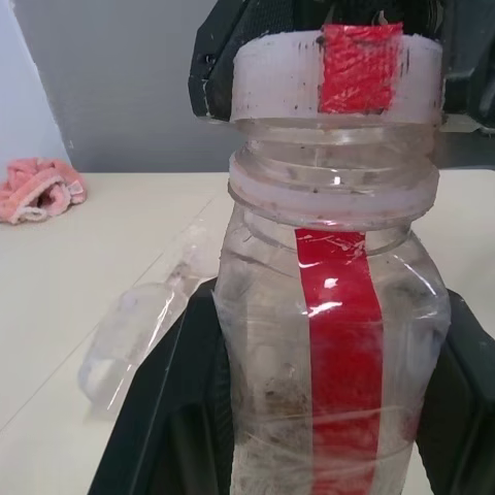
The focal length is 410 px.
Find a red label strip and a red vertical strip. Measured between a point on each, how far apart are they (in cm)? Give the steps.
Red label strip: pixel (361, 54), depth ≈ 5.6 cm
Red vertical strip: pixel (336, 281), depth ≈ 6.1 cm
Offset across the image ≈ 3.2 cm
Depth offset = 6.1 − 5.6 = 0.5 cm
Total distance = √(offset across the image² + depth offset²) = √(3.2² + 0.5²) = 3.2 cm
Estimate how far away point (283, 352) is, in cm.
6.2
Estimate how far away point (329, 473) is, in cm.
7.0
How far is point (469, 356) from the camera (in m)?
0.06
